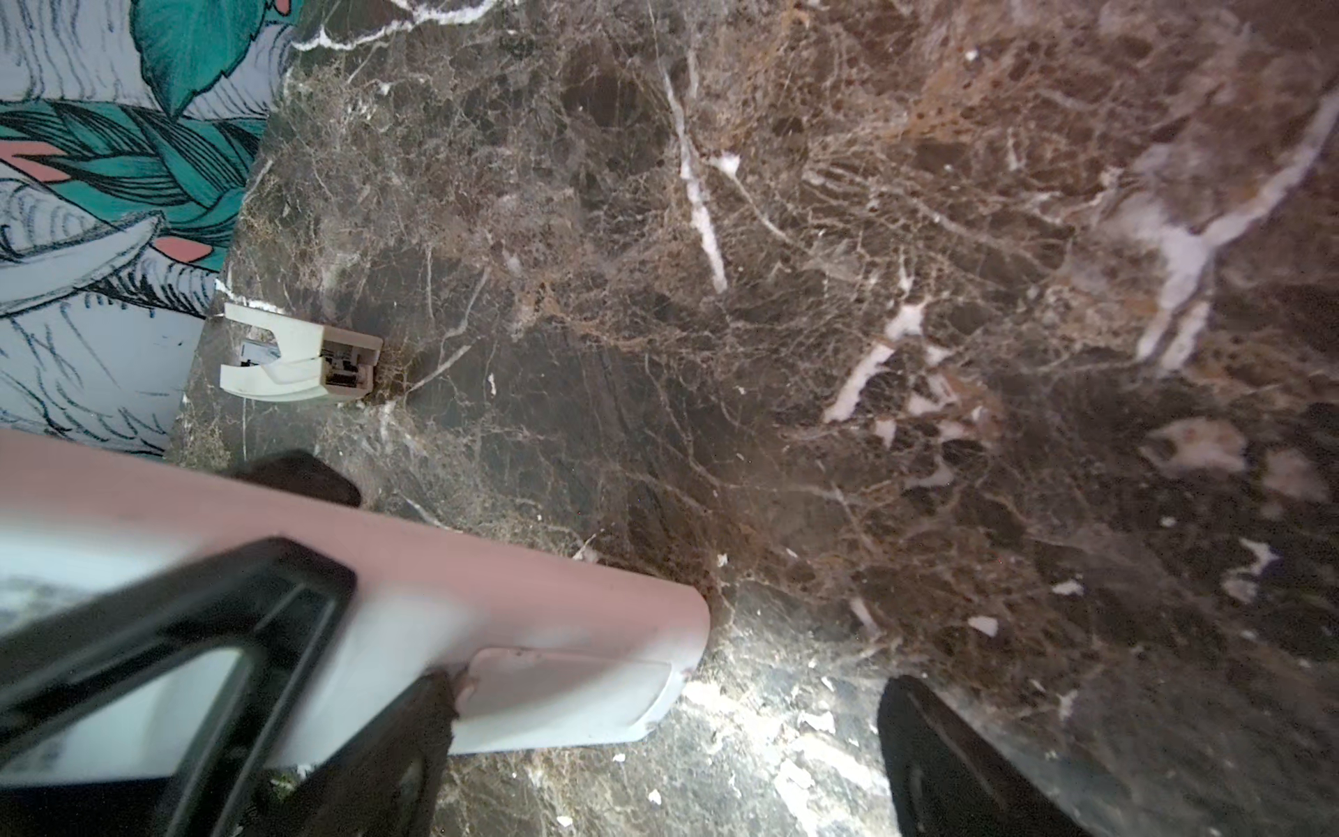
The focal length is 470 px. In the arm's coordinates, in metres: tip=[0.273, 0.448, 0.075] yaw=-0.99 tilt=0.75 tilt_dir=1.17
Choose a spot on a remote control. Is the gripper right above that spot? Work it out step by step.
Remote control: pixel (507, 601)
Going straight down, the gripper lands at: (747, 630)
Gap right in the image ≈ -0.028 m
Gap up in the image ≈ 0.019 m
Image right, in the arm's axes = (cos(yaw), sin(yaw)) = (cos(-0.99), sin(-0.99)) = (0.549, -0.836)
Image up, in the arm's axes = (-sin(yaw), cos(yaw)) = (0.836, 0.549)
Move = gap right · image right + gap up · image up = -0.028 · (0.549, -0.836) + 0.019 · (0.836, 0.549) = (0.001, 0.034) m
Goal = tip + move = (0.273, 0.448) + (0.001, 0.034) = (0.274, 0.482) m
Distance to move = √(0.001² + 0.034²) = 0.034 m
Lined up (within 0.02 m)? 0.034 ≥ 0.02, so no
